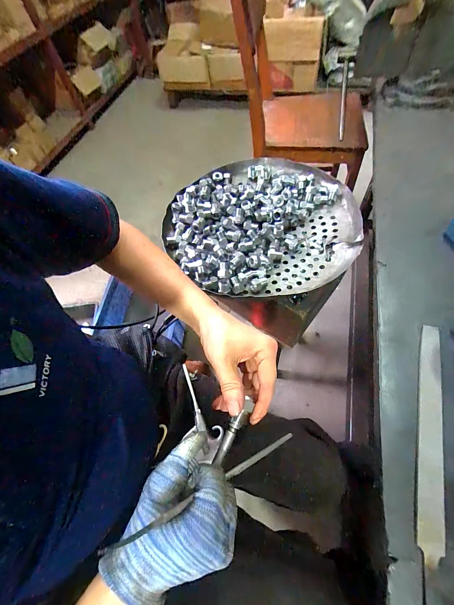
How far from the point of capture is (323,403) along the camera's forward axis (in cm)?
81.0

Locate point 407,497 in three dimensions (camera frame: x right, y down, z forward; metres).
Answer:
(0.190, 0.205, 0.245)

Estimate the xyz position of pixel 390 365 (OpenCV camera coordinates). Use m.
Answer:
(0.216, 0.084, 0.322)

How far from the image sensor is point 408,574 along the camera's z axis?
211 mm

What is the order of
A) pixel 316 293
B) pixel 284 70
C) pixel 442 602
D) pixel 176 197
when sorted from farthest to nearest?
pixel 284 70 → pixel 176 197 → pixel 316 293 → pixel 442 602

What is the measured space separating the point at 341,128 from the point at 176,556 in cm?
94.2

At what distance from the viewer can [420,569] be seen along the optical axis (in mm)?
210

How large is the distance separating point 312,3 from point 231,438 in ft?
7.738

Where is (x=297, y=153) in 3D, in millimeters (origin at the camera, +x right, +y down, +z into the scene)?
(243, -498, 903)

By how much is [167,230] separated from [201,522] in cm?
48.7

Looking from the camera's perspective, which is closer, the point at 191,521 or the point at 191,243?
the point at 191,521

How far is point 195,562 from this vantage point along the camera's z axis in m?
0.171

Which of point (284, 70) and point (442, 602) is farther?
point (284, 70)

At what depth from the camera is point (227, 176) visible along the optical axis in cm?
63.5

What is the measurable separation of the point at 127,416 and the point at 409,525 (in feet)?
1.096

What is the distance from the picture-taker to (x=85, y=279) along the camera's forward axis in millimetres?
1169

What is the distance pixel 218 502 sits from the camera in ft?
0.617

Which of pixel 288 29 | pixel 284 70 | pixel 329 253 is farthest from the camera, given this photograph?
pixel 284 70

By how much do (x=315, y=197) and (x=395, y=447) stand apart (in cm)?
48.8

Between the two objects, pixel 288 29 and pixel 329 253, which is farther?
pixel 288 29

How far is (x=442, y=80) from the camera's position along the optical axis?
0.684m

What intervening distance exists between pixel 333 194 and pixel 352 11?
6.179ft

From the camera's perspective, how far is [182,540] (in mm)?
170
